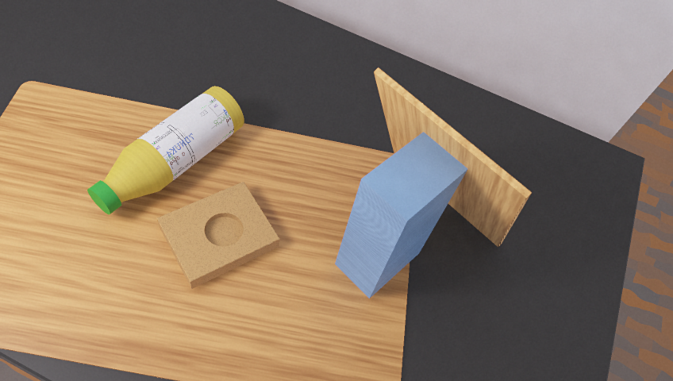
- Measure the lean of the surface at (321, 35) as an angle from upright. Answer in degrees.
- 90°
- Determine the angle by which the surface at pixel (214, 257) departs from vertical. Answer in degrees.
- 90°
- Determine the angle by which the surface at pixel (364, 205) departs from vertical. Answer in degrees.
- 0°
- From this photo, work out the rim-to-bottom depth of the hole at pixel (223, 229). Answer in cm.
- 0.8 centimetres
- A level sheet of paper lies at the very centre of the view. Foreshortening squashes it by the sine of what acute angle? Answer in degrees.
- 56°
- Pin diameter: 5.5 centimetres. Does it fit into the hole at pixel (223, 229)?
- no
